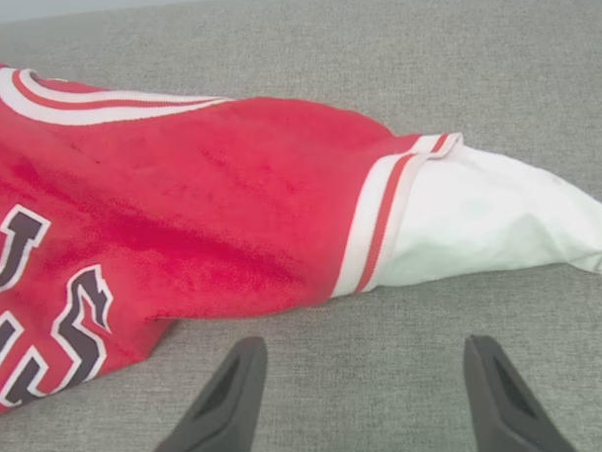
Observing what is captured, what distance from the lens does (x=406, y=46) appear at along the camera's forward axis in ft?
0.921

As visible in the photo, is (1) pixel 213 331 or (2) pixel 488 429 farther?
(1) pixel 213 331

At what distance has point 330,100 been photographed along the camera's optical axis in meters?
0.260

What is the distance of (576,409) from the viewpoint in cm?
15.4

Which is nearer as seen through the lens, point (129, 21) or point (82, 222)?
point (82, 222)

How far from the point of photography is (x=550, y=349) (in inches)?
6.57

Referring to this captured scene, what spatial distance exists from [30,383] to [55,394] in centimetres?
1.6

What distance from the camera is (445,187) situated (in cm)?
15.5

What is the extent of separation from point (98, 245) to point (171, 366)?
0.172 ft

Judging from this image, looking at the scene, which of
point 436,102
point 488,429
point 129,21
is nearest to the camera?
point 488,429

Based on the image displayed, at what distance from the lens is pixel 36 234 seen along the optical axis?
186 mm

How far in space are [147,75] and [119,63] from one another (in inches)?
1.05

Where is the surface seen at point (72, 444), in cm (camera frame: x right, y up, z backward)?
(-8.4, -8.1, -18.2)

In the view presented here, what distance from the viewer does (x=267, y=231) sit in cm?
16.1

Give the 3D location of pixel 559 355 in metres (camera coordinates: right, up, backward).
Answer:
(0.093, -0.047, -0.165)

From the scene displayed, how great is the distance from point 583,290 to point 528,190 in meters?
0.055

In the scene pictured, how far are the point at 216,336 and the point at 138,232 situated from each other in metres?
0.050

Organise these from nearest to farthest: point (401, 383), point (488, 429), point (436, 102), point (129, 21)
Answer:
point (488, 429) < point (401, 383) < point (436, 102) < point (129, 21)

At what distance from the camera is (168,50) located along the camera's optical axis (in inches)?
12.33

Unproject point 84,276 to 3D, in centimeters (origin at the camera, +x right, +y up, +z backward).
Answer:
(-7.7, -1.9, -18.2)

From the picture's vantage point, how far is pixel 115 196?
0.173 meters

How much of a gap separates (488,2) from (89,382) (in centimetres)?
29.7
